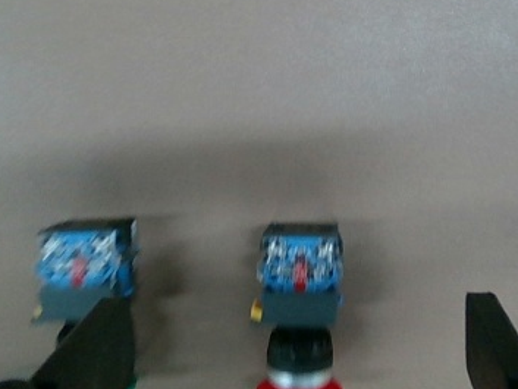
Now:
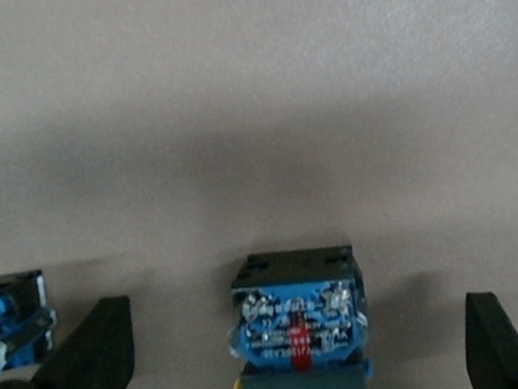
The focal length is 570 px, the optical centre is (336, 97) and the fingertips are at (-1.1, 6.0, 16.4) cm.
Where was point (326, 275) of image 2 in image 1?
[320, 236]
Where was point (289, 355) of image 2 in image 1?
[293, 282]
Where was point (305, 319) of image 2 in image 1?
[305, 261]
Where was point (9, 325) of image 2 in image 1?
[121, 245]
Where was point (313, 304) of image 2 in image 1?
[311, 252]
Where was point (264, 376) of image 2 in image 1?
[276, 294]
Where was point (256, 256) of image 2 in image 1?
[276, 222]
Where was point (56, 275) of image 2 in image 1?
[144, 222]
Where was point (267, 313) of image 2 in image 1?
[282, 255]
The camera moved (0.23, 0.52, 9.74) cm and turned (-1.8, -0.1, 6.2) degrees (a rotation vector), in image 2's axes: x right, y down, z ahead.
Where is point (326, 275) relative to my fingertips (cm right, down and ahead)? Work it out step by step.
Match in image 1: (320, 236)
Lens distortion: small
Without the rotation = (320, 236) rotated by (1.8, 0.1, -6.2) degrees = (335, 218)
Disparity in y = 218 - 275 = -57 px
Pixels from centre = 218 - 97 = 121 px
Depth = (focal length * move down - pixels from centre * move ahead) / disparity = (570 * 0.52 - 121 * 9.74) / (-57) = (296.4 - 1178.54) / (-57) = -882.14 / (-57) = 15.5 cm
Right of the camera = (x - centre x) * depth / focal length = (326 - 336) * 15.5 / 570 = -0.3 cm
Down from the camera = (y - centre y) * depth / focal length = (275 - 97) * 15.5 / 570 = 4.8 cm
Offset = (right, down, depth) - fingertips = (-0.3, 4.8, 15.5) - (-1.1, 6.0, 16.4) = (0.8, -1.2, -0.9) cm
Between the fingers? maybe
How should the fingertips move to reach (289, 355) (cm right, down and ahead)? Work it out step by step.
Match in image 1: (293, 282)
Lens distortion: small
Without the rotation = (293, 282) rotated by (1.8, 0.1, -6.2) degrees = (313, 266)
Disparity in y = 266 - 355 = -89 px
Pixels from centre = 266 - 97 = 169 px
Depth = (focal length * move down - pixels from centre * move ahead) / disparity = (570 * 0.52 - 169 * 9.74) / (-89) = (296.4 - 1646.06) / (-89) = -1349.66 / (-89) = 15.2 cm
Right of the camera = (x - centre x) * depth / focal length = (289 - 336) * 15.2 / 570 = -1.3 cm
Down from the camera = (y - centre y) * depth / focal length = (355 - 97) * 15.2 / 570 = 6.9 cm
Offset = (right, down, depth) - fingertips = (-1.3, 6.9, 15.2) - (-1.1, 6.0, 16.4) = (-0.2, 0.9, -1.2) cm
Between the fingers? yes
